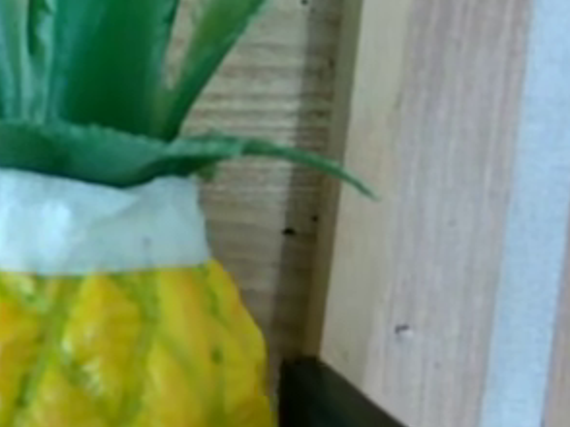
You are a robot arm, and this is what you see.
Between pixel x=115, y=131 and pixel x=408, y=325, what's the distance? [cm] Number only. 8.6
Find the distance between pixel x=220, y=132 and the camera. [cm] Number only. 13.5
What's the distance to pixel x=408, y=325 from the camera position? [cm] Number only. 15.2
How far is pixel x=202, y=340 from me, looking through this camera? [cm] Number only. 9.1
